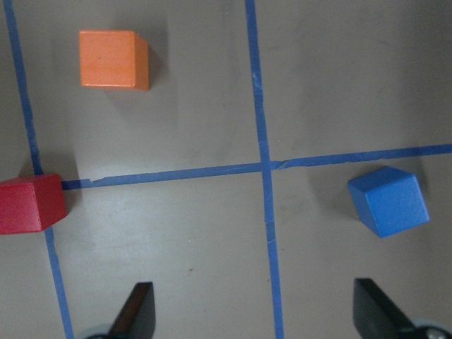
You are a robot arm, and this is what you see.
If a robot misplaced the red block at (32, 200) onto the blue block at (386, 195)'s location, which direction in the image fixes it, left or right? Left.
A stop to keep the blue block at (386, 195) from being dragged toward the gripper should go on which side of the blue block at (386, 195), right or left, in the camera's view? Left.
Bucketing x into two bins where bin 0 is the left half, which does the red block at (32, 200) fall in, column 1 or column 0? Column 0.
